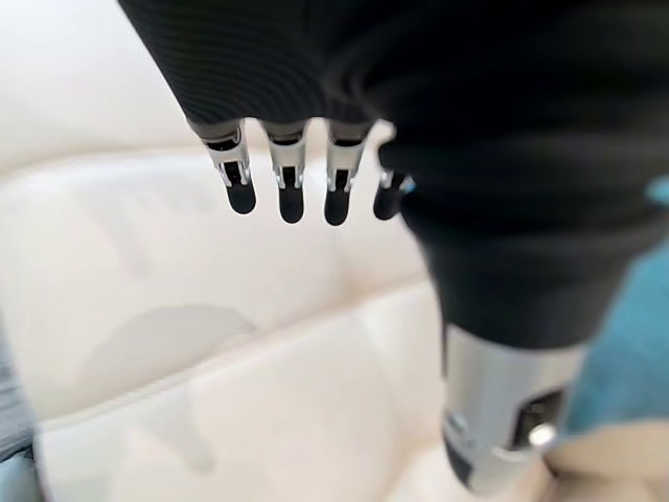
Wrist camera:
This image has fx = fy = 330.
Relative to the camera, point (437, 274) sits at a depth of 2.8in.
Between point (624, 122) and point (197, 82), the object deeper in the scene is point (197, 82).
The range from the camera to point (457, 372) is 3.0in.
